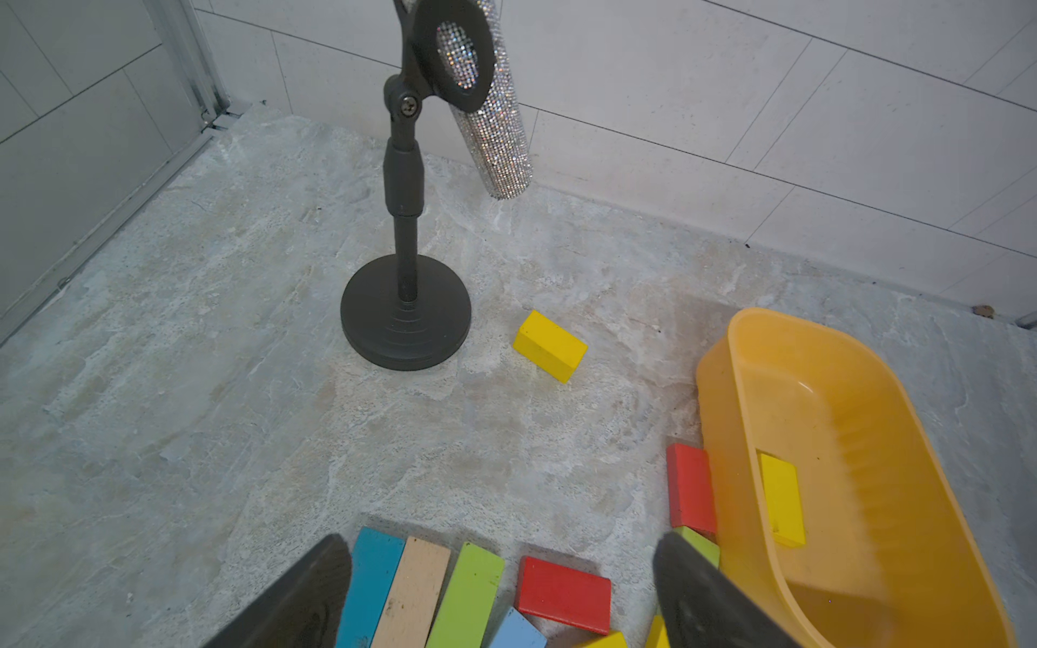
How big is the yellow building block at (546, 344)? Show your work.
True size ≈ 5.6 cm
Edges: (520, 327), (577, 365)
Size in pixels = √((577 - 520)² + (365 - 327)²) = 69 px
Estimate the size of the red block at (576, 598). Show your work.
True size ≈ 6.0 cm
Edges: (518, 582), (610, 608)
Size in pixels = √((610 - 518)² + (608 - 582)²) = 96 px
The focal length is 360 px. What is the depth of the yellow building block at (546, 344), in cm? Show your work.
Distance = focal length × true size / size in pixels = 360 × 5.6 / 69 = 29.2 cm
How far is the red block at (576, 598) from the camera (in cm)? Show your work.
Distance = focal length × true size / size in pixels = 360 × 6.0 / 96 = 22.5 cm
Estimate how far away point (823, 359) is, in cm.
33.5
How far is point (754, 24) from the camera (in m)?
0.32
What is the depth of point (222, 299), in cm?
29.4
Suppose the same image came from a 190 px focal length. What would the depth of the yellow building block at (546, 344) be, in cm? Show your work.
Distance = focal length × true size / size in pixels = 190 × 5.6 / 69 = 15.4 cm
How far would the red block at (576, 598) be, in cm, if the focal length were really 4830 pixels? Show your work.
Distance = focal length × true size / size in pixels = 4830 × 6.0 / 96 = 301.9 cm
